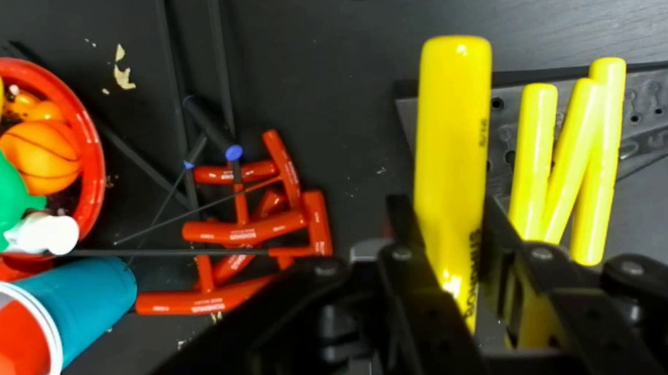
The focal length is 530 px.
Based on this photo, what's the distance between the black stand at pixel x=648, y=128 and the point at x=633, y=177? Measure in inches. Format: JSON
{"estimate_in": 1.7}
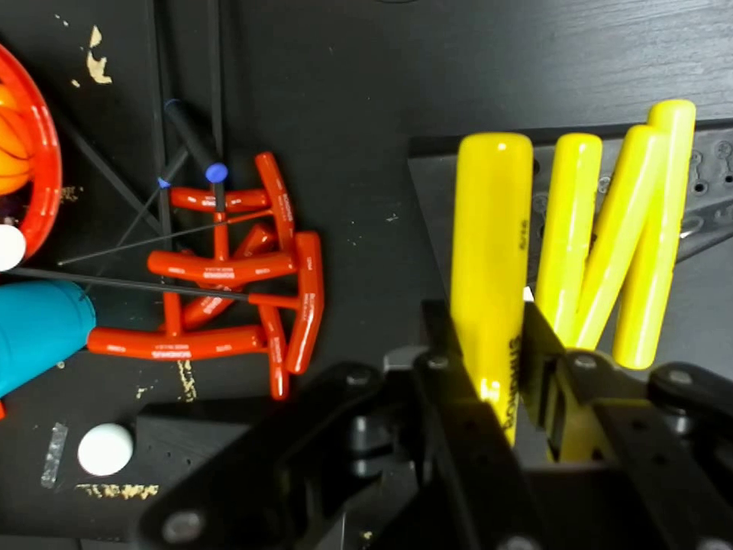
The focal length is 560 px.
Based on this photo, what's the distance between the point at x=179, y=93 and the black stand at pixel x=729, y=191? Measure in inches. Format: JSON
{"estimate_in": 13.9}
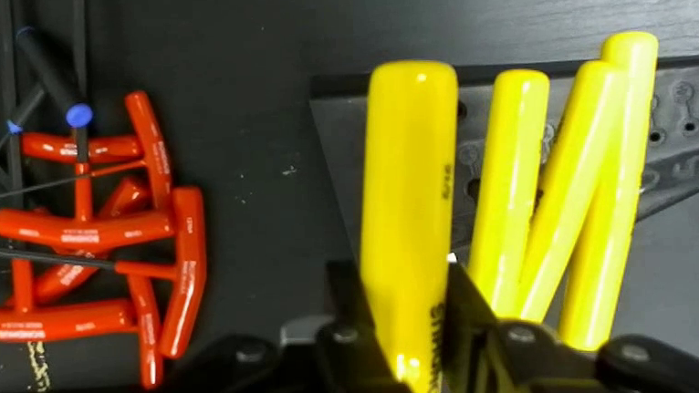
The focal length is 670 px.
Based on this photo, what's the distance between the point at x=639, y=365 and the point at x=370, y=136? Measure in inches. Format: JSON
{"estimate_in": 2.8}
